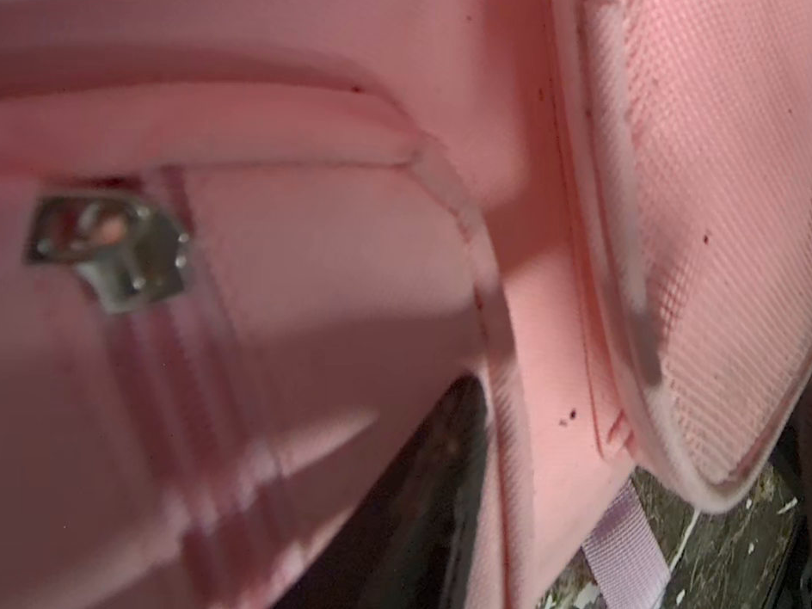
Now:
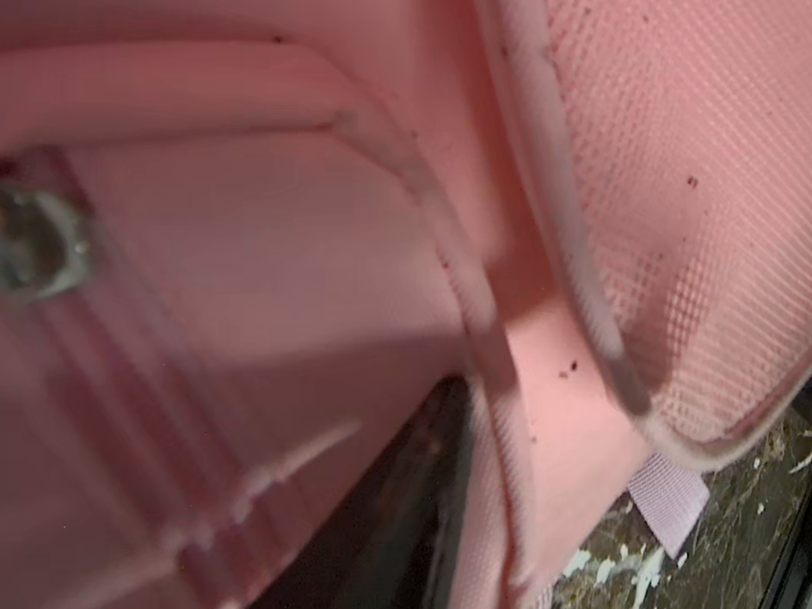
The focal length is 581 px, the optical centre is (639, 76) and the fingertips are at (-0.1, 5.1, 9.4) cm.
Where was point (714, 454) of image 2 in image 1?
[721, 493]
